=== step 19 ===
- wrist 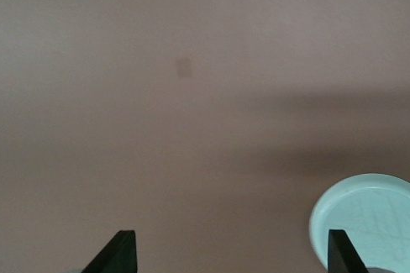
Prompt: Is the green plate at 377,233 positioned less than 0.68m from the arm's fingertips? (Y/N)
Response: Y

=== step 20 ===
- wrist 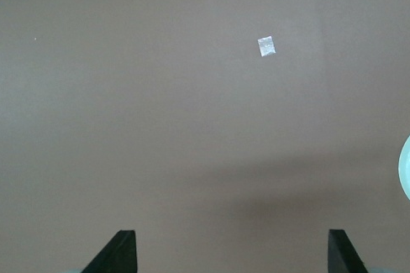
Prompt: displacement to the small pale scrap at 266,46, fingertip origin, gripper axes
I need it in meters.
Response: 0.03 right, then 0.14 up, then 0.39 forward

